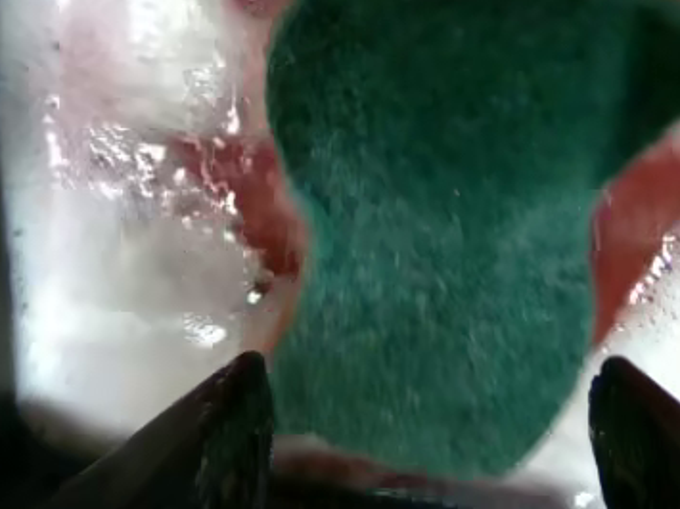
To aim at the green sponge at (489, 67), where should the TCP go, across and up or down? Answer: The in-plane displacement between the gripper axis and the green sponge at (489, 67) amounts to 0.010 meters to the right and 0.041 meters up.
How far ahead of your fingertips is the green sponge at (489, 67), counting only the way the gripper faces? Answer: The approach-axis offset between the TCP and the green sponge at (489, 67) is 0.031 meters.
